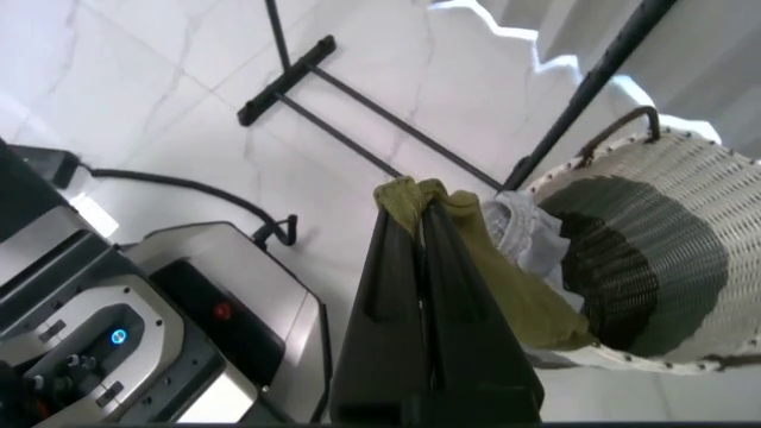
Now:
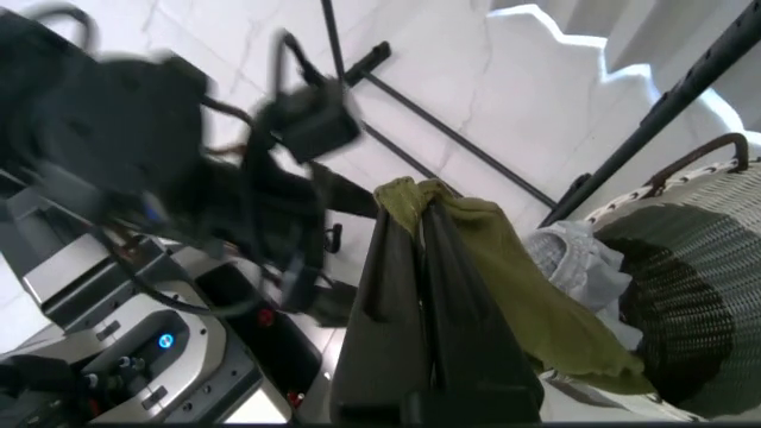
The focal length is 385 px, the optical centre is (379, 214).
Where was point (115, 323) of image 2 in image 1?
[60, 323]
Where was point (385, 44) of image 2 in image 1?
[330, 38]
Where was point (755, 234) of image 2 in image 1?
[670, 199]
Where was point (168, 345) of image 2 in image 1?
[121, 340]
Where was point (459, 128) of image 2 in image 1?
[406, 118]
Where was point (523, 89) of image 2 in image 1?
[465, 80]
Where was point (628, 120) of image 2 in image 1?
[561, 106]
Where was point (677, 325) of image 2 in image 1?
[612, 288]
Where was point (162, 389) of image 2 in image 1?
[117, 384]
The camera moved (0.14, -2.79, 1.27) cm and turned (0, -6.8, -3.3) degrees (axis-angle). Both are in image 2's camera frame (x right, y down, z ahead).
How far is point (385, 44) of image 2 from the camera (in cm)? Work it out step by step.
Same point in image 1: (330, 38)
Lens distortion: small
Without the rotation = (330, 38) rotated by (0, 6.8, 3.3) degrees = (386, 38)
Shift in y = 38 - 44 = -6 px, too small to triangulate
Depth ≈ 119.5 cm
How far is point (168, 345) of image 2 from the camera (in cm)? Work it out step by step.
Same point in image 1: (121, 340)
Lens distortion: small
Without the rotation = (121, 340) rotated by (0, 6.8, 3.3) degrees = (176, 319)
Shift in y = 319 - 345 = -26 px
Pixels from centre = 319 - 214 = 105 px
Depth = (focal length × move down - pixels from centre × move ahead) / shift = (385 × (-2.79) - 105 × 1.27) / (-26) = (-1074.15 - 133.35) / (-26) = -1207.5 / (-26) = 46.4 cm
